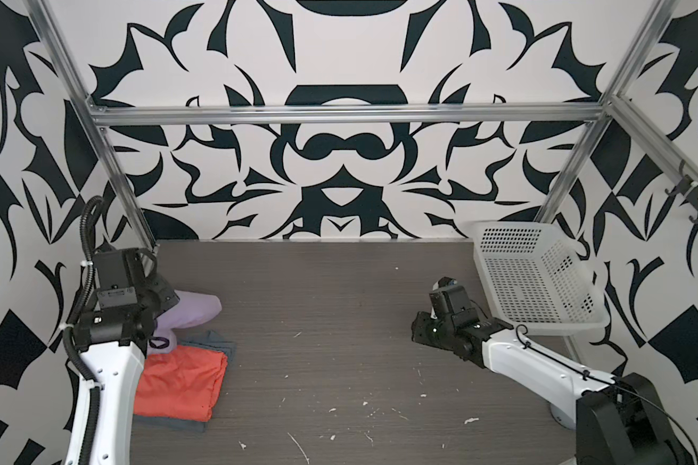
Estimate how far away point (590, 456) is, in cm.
46.9
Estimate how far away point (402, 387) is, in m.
0.932
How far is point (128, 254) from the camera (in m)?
0.579
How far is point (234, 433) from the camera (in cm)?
87.3
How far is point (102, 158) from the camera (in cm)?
102.4
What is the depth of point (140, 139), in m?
1.020
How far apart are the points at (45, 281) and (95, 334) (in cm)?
45.1
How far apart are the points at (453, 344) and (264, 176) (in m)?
0.698
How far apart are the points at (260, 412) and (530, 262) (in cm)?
87.6
